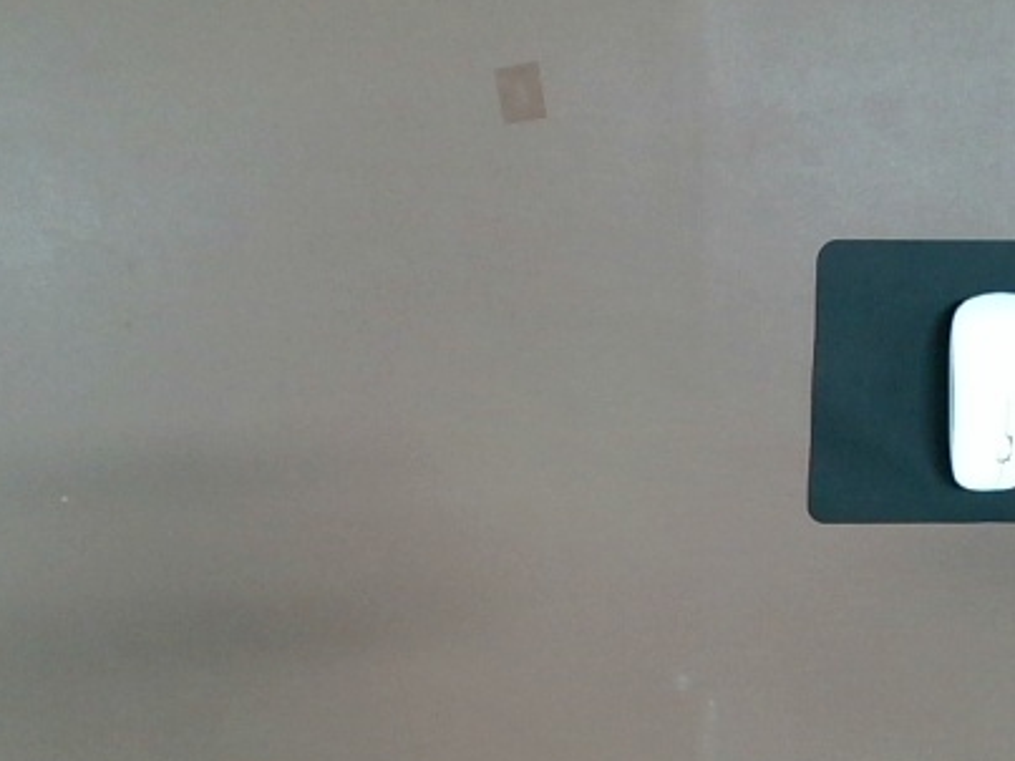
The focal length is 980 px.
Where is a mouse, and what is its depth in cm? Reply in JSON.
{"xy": [1001, 336], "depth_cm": 53.4}
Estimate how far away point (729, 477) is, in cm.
56.8
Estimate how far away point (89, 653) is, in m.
0.58
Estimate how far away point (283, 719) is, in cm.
59.1
